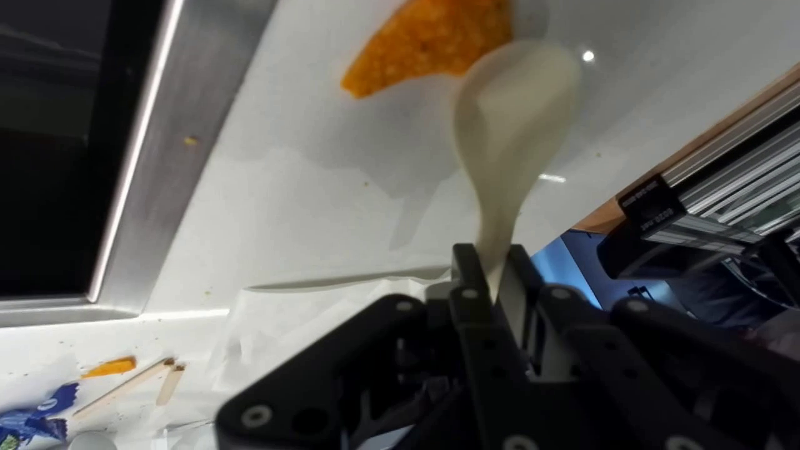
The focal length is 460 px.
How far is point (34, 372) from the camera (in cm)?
19.5
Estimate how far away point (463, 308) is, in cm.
12.1
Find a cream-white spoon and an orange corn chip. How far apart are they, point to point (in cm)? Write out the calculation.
Cream-white spoon: pixel (515, 106), depth ≈ 13.8 cm
Orange corn chip: pixel (431, 44), depth ≈ 11.6 cm
Offset in the image plane ≈ 2.9 cm
Depth offset = 13.8 - 11.6 = 2.2 cm
Total distance = √(offset in the image plane² + depth offset²) = √(2.9² + 2.2²) = 3.6 cm
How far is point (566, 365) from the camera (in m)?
0.104
